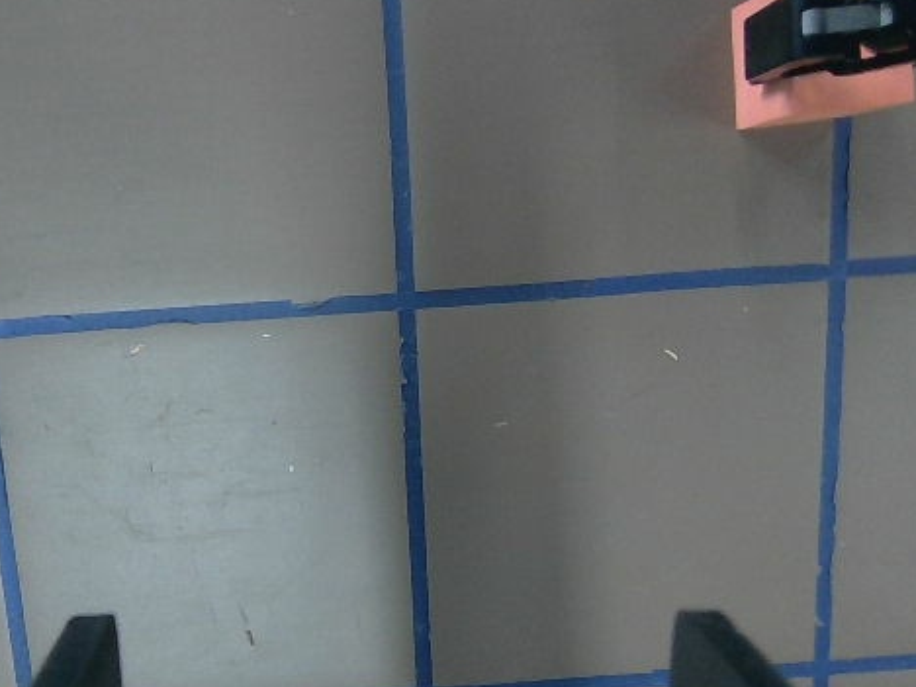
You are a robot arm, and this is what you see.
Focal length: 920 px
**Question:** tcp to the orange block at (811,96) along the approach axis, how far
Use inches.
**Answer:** 12.2 in

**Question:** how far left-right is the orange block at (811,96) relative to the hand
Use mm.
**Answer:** Right 209 mm

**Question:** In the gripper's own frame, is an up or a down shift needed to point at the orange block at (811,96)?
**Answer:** Up

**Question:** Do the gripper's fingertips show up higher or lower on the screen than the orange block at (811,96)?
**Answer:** Lower

